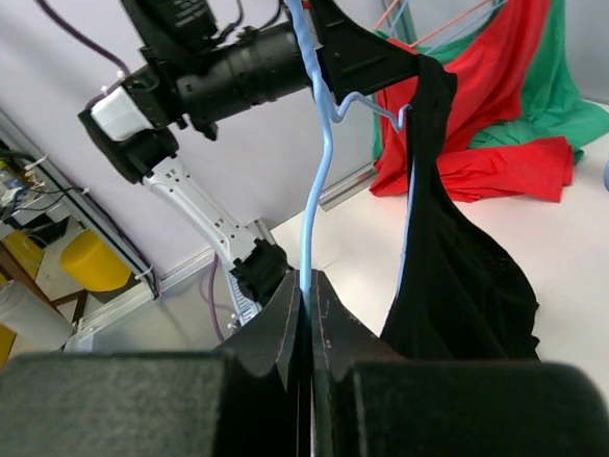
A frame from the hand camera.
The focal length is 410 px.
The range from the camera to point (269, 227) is 101.9 centimeters.
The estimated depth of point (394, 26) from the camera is 76.9 centimeters.
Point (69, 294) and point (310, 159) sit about 232.7 centimeters from each other.
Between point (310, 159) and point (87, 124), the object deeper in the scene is point (310, 159).
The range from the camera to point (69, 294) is 260.9 centimeters.
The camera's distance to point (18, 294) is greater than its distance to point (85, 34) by 19.9 centimeters.
